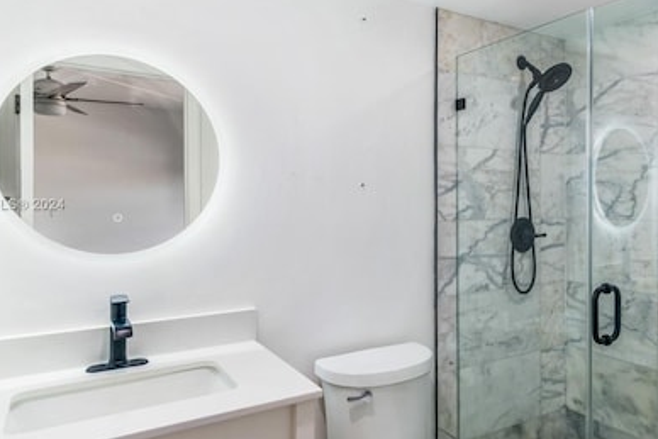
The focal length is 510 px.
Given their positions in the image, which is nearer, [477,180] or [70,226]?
[70,226]

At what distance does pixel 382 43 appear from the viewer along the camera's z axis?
2.05 meters

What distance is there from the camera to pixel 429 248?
7.20 ft

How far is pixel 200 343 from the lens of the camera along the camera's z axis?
1.74m

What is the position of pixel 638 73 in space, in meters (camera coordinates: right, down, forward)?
(1.32, -0.62, 1.99)

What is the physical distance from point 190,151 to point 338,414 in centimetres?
102

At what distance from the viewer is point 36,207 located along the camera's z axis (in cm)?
156

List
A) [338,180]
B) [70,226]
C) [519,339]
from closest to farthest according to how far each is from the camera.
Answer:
1. [70,226]
2. [338,180]
3. [519,339]

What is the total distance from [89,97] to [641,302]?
227cm

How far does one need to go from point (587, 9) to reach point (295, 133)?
4.61 feet

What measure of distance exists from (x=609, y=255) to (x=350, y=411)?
131cm

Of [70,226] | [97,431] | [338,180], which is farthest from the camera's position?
[338,180]

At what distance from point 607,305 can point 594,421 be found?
1.81 feet

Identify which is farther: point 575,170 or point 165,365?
point 575,170

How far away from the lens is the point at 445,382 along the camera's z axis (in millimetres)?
2237

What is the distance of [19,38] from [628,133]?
2.23 meters

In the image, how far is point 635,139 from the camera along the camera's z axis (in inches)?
80.3

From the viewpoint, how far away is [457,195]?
7.31ft

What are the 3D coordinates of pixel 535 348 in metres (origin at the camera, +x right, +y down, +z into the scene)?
(1.00, 0.62, 2.37)

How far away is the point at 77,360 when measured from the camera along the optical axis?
159 centimetres

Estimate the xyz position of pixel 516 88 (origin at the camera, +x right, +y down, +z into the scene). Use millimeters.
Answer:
(865, -602, 2226)

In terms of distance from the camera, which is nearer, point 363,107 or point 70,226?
point 70,226

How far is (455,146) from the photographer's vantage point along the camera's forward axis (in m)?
2.22
